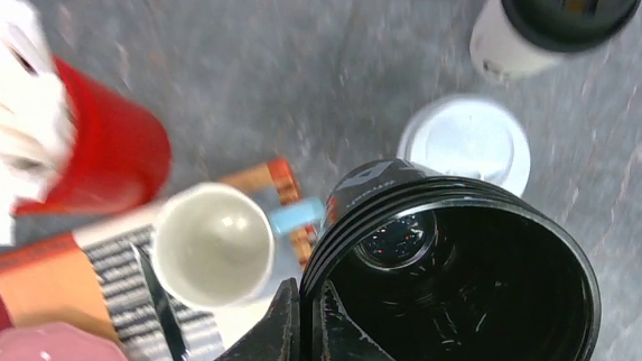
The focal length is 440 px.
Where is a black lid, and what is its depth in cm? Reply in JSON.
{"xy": [567, 7], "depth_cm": 26.4}
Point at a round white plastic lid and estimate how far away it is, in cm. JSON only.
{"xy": [462, 136], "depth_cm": 28.9}
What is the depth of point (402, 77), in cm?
39.2
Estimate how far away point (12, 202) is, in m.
0.202
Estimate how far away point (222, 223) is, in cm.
38.1
